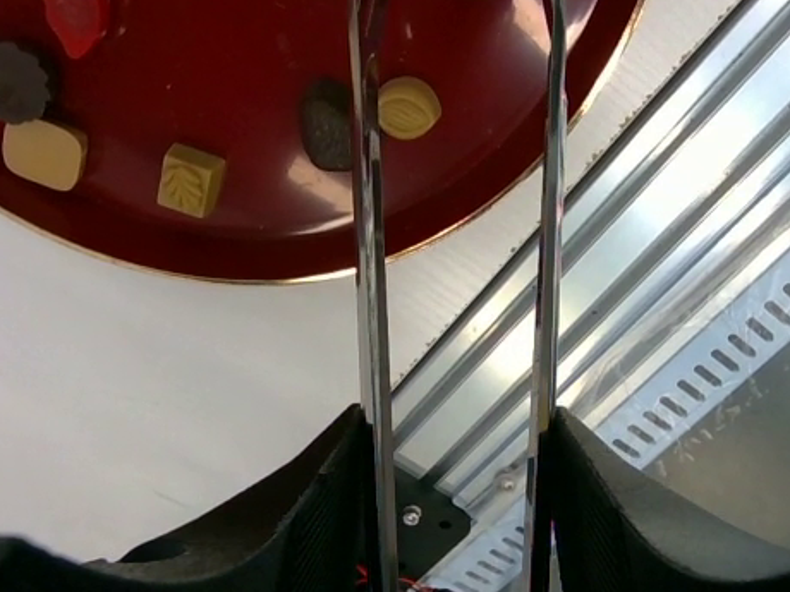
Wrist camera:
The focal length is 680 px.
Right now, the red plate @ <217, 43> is 182 millimetres from the gripper tips.
